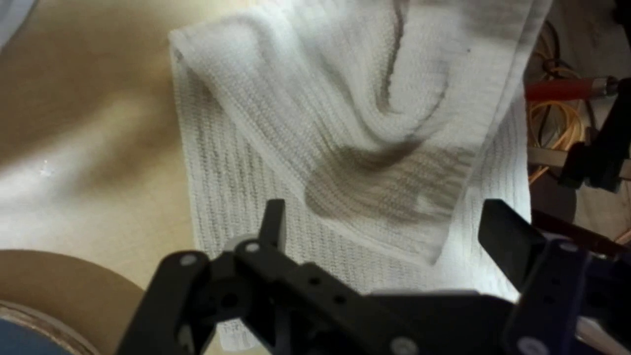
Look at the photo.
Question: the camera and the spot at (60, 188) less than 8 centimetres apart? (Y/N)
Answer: N

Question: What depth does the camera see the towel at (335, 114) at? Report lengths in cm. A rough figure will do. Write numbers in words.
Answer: nineteen centimetres

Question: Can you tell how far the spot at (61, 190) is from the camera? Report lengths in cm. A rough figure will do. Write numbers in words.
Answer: nineteen centimetres

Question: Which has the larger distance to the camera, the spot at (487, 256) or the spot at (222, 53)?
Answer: the spot at (487, 256)

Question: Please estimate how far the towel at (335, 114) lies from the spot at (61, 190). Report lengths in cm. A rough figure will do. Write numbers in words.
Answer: fifteen centimetres

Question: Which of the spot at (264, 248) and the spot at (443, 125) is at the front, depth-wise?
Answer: the spot at (264, 248)

